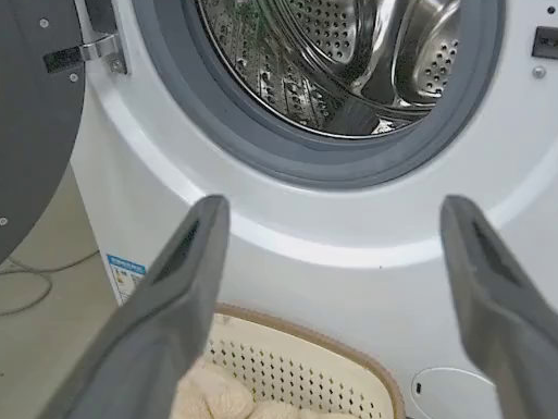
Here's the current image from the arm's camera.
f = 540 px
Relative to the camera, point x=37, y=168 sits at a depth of 53.2 cm.
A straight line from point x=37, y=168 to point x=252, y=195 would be 21.1 cm long.
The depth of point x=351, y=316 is 57.7 cm.
